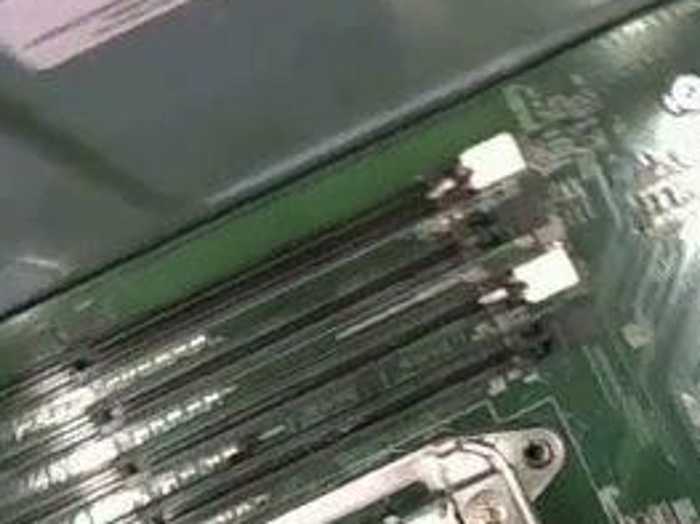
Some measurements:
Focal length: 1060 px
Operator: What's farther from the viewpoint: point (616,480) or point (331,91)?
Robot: Point (616,480)
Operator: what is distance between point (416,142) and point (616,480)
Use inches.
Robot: About 2.8 inches
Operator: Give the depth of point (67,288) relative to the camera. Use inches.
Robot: About 7.5 inches
